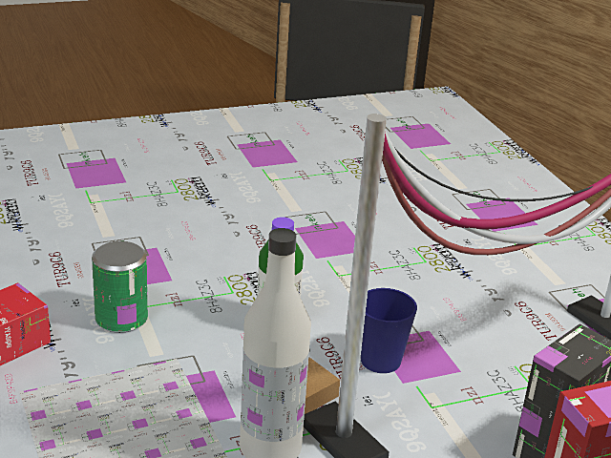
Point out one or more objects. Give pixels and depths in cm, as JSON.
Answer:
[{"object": "cup", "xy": [387, 334], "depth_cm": 135.4}, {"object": "bottle", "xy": [275, 359], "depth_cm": 115.1}]

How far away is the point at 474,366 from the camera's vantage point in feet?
4.67

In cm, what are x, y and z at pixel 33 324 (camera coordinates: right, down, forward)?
(-36.2, 12.8, 137.7)

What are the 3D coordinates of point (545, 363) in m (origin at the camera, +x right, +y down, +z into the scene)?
(0.276, 0.154, 1.188)

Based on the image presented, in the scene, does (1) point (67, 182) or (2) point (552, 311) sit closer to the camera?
(2) point (552, 311)

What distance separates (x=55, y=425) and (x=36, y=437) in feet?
0.10

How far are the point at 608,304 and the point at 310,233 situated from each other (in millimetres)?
488

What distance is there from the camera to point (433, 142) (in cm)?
203.1

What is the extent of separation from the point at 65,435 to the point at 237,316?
329mm

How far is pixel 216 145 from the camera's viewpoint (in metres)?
1.96

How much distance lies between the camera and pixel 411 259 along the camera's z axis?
165.5cm

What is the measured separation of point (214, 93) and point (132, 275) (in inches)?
122.49

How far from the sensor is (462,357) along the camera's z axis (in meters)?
1.44

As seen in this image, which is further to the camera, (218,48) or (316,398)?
(218,48)

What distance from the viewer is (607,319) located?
151.6 centimetres

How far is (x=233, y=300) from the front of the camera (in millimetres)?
1527

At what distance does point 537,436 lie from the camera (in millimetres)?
1235

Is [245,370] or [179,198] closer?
[245,370]
